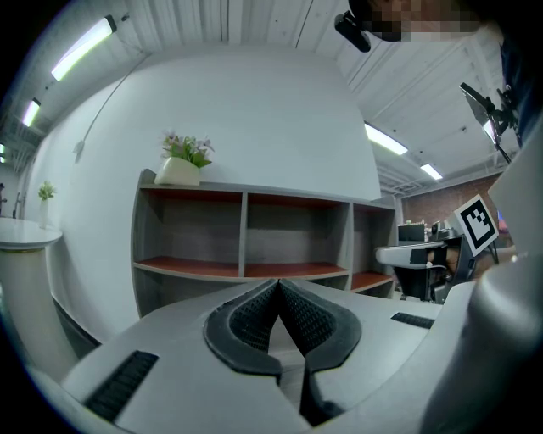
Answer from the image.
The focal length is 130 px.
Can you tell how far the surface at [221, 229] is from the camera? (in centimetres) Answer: 40.0 centimetres
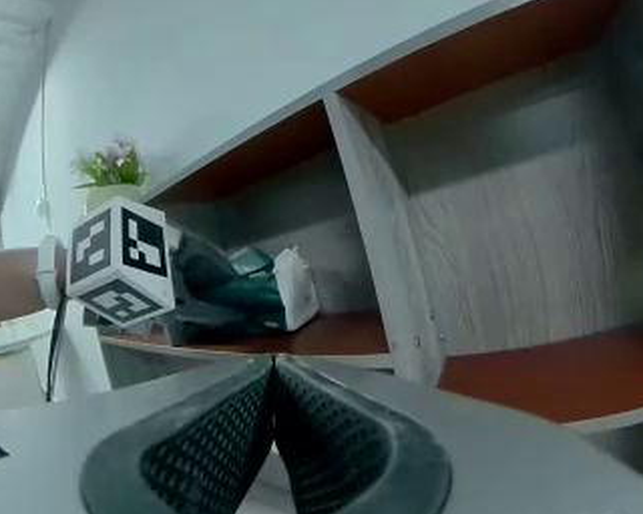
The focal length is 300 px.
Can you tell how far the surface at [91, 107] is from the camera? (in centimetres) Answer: 72.9 centimetres
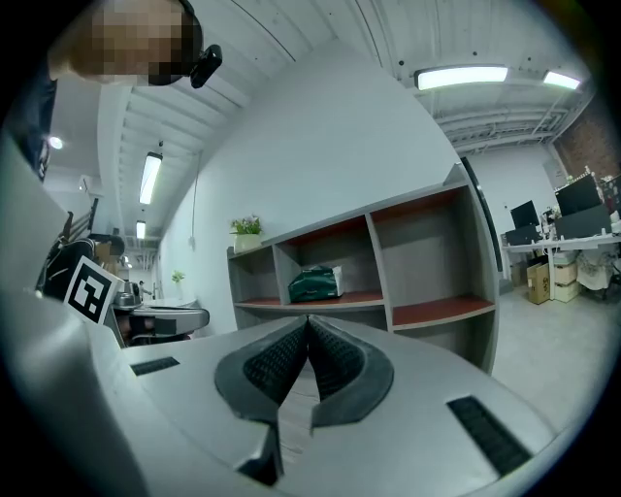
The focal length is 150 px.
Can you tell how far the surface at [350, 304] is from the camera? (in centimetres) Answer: 34.1 centimetres
